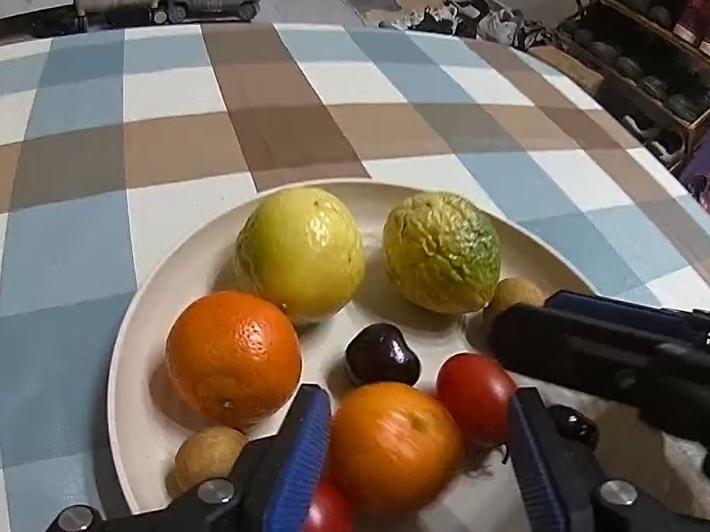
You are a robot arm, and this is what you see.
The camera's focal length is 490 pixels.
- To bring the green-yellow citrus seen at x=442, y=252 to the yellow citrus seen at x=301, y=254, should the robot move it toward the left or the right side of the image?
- Left.
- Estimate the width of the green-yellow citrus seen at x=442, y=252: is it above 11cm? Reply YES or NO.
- NO.
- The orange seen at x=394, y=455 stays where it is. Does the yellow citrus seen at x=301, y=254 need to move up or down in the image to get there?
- Down.
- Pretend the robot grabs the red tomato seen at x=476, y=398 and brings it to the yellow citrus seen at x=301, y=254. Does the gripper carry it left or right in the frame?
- Left.
